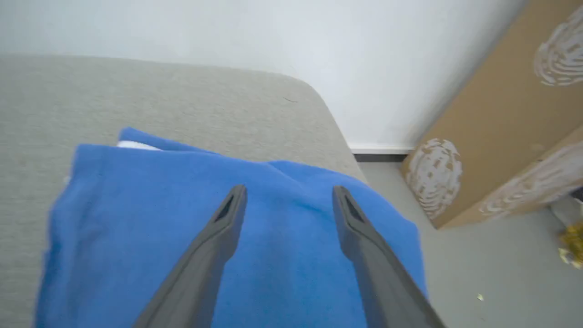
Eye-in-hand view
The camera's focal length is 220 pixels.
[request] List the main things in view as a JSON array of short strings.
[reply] ["blue cloth", "grey-brown surface", "cardboard box with white patterns", "white wall", "grey floor", "two dark gripper fingers"]
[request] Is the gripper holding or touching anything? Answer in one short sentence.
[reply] The gripper's fingers are apart over a blue cloth, and it doesn't clearly hold anything.
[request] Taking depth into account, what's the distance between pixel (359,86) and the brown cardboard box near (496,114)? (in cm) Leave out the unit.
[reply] 36.0
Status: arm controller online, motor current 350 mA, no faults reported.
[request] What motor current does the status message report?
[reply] 350 mA
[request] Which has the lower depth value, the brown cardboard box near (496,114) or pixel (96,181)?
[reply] pixel (96,181)
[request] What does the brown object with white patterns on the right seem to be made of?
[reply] Cardboard
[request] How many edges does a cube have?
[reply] 12 edges
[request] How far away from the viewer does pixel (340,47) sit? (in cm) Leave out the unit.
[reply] 51.8
